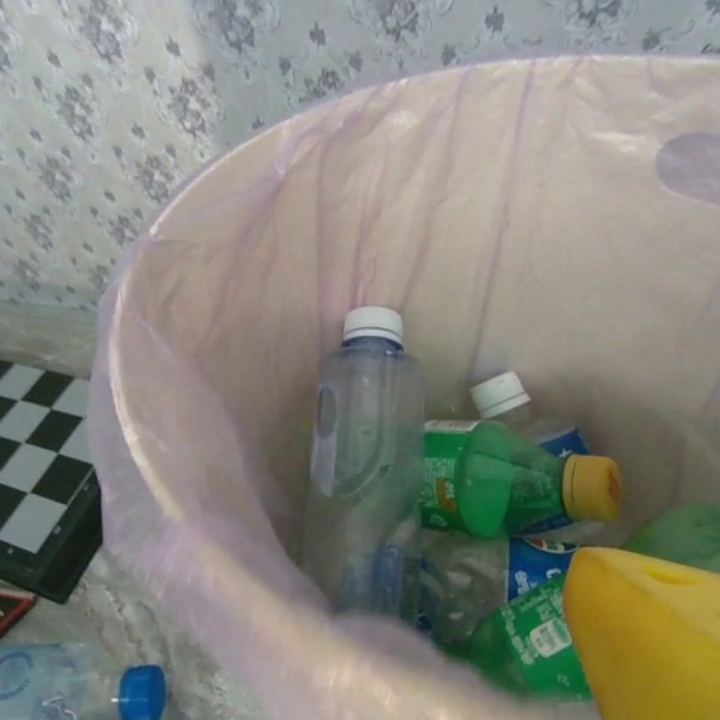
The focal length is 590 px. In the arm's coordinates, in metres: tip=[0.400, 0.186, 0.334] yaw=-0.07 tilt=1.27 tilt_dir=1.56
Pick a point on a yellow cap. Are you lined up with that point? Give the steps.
Yellow cap: pixel (593, 479)
Where the gripper would land if lowered straight down: (300, 629)
Gap right in the picture ~ 0.119 m
Gap up in the picture ~ 0.116 m
Picture right, in the arm's axes = (cos(yaw), sin(yaw)) = (cos(-0.07), sin(-0.07)) = (0.998, -0.070)
Picture up, in the arm's axes = (-sin(yaw), cos(yaw)) = (0.070, 0.998)
Move = gap right * picture right + gap up * picture up = 0.119 * (0.998, -0.070) + 0.116 * (0.070, 0.998) = (0.127, 0.107) m
Target = tip + move = (0.400, 0.186) + (0.127, 0.107) = (0.527, 0.293) m
Length of the move = sqrt(0.127**2 + 0.107**2) = 0.166 m
Lined up (within 0.02 m)? 0.166 >= 0.02, so no
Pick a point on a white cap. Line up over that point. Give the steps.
White cap: pixel (497, 396)
Where the gripper would land if lowered straight down: (300, 629)
Gap right in the picture ~ 0.099 m
Gap up in the picture ~ 0.197 m
Picture right, in the arm's axes = (cos(yaw), sin(yaw)) = (cos(-0.07), sin(-0.07)) = (0.998, -0.070)
Picture up, in the arm's axes = (-sin(yaw), cos(yaw)) = (0.070, 0.998)
Move = gap right * picture right + gap up * picture up = 0.099 * (0.998, -0.070) + 0.197 * (0.070, 0.998) = (0.113, 0.190) m
Target = tip + move = (0.400, 0.186) + (0.113, 0.190) = (0.513, 0.376) m
Length of the move = sqrt(0.113**2 + 0.190**2) = 0.221 m
Lined up before moving (within 0.02 m)? 0.221 >= 0.02, so no
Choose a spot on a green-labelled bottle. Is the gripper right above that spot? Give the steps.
Green-labelled bottle: pixel (492, 483)
Where the gripper would land if lowered straight down: (300, 629)
Gap right in the picture ~ 0.076 m
Gap up in the picture ~ 0.123 m
Picture right, in the arm's axes = (cos(yaw), sin(yaw)) = (cos(-0.07), sin(-0.07)) = (0.998, -0.070)
Picture up, in the arm's axes = (-sin(yaw), cos(yaw)) = (0.070, 0.998)
Move = gap right * picture right + gap up * picture up = 0.076 * (0.998, -0.070) + 0.123 * (0.070, 0.998) = (0.084, 0.117) m
Target = tip + move = (0.400, 0.186) + (0.084, 0.117) = (0.484, 0.303) m
Length of the move = sqrt(0.084**2 + 0.117**2) = 0.144 m
Lined up (within 0.02 m)? 0.144 >= 0.02, so no
